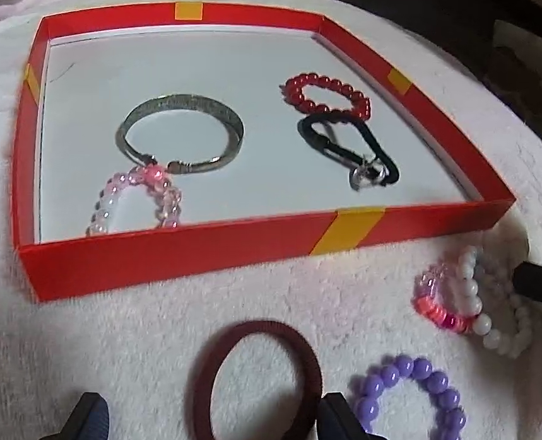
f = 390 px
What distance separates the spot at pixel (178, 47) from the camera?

28.3 cm

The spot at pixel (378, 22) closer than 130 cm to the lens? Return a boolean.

true

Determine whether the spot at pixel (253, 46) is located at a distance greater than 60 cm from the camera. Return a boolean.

false

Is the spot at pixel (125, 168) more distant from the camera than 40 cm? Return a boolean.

false

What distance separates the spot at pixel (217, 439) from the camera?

10.9 cm

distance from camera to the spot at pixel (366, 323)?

15.4 cm

